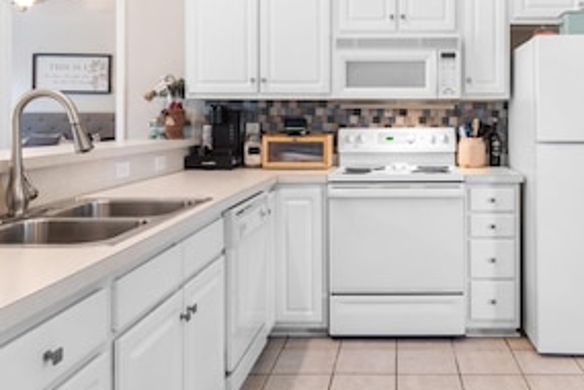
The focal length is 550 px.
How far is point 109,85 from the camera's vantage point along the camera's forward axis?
6.31 meters

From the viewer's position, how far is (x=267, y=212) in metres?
2.95

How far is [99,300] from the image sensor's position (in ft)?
4.70

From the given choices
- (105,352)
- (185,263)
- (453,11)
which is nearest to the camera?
(105,352)

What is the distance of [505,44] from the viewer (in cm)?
304

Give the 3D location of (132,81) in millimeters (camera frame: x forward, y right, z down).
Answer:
(3900, -1030, -790)

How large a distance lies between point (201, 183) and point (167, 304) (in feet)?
3.65

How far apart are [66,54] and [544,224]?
5423 millimetres

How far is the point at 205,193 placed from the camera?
8.03 feet

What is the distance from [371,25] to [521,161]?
1189 millimetres

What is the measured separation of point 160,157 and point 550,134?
2105 millimetres

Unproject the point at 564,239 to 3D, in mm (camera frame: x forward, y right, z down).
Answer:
(2691, 1407, 227)

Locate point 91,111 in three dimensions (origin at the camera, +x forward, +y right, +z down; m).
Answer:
(6.26, -2.04, -0.93)

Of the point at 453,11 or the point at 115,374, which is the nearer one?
the point at 115,374

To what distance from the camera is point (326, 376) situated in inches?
110

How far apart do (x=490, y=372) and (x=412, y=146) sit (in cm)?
134

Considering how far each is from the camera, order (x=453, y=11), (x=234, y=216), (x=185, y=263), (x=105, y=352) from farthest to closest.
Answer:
(x=453, y=11) > (x=234, y=216) > (x=185, y=263) > (x=105, y=352)

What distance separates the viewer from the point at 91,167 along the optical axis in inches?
101

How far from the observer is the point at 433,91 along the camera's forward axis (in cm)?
313

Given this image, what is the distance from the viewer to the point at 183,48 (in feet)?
12.5

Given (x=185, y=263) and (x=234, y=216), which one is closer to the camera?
(x=185, y=263)

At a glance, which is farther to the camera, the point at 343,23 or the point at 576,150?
the point at 343,23

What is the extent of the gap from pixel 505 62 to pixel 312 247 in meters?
1.56
